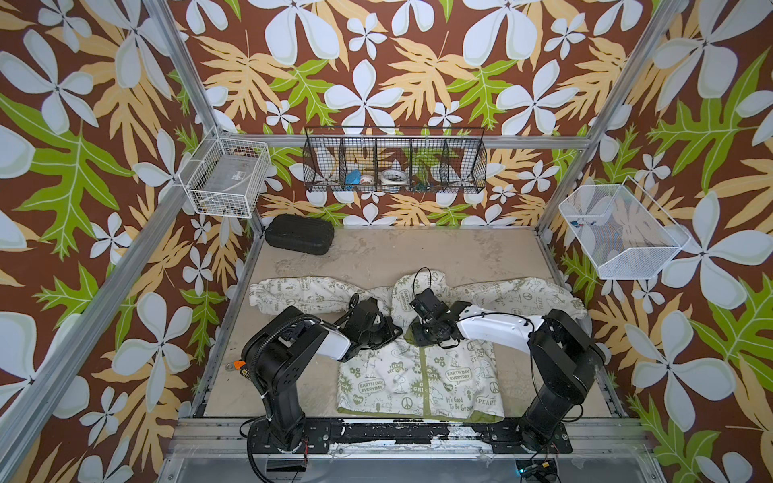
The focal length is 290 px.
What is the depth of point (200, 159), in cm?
84.0
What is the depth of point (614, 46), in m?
0.770
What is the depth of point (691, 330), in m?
0.637
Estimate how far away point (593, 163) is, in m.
0.980
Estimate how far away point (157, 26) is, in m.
0.708
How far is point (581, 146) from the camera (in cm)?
96.3
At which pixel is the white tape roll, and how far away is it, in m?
(388, 176), 1.001 m
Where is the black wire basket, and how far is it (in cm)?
(453, 159), 99.4 cm
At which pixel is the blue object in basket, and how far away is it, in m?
(353, 178), 0.947 m
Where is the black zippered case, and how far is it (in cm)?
(307, 234), 114.0 cm
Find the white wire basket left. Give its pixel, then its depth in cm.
(228, 176), 88.0 cm
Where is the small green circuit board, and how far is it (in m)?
(532, 469), 0.750 m
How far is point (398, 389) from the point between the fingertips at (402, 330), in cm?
17.7
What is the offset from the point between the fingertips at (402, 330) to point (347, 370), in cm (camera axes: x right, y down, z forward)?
-16.5, 9.8, -7.8
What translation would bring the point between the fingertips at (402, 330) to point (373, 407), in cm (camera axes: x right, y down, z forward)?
-8.7, 17.5, -13.8
